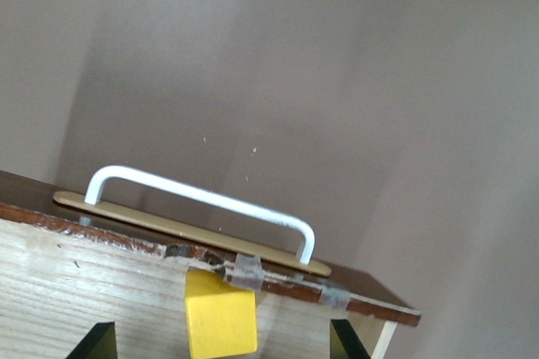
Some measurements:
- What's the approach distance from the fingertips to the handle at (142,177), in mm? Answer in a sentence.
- The remaining forward travel before the fingers are even with the handle at (142,177) is 91 millimetres.
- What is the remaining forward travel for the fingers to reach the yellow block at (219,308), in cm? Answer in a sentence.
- Projected onto the approach axis, the distance from the fingertips to the yellow block at (219,308) comes to 8.4 centimetres.
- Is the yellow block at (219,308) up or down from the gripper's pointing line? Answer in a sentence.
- In the gripper frame, the vertical direction toward the yellow block at (219,308) is down.
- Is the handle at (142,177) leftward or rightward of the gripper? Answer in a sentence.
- Relative to my fingers, the handle at (142,177) is on my left.
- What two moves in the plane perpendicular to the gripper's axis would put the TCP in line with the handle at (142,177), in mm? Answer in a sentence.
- To center the handle at (142,177) on the tool axis, the gripper moves 60 millimetres left and 62 millimetres up.
